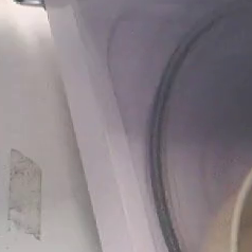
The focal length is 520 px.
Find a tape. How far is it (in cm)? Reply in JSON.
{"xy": [27, 190], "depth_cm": 30.5}
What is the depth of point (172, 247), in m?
0.286
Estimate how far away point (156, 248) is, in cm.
28.1
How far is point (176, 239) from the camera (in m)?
0.289
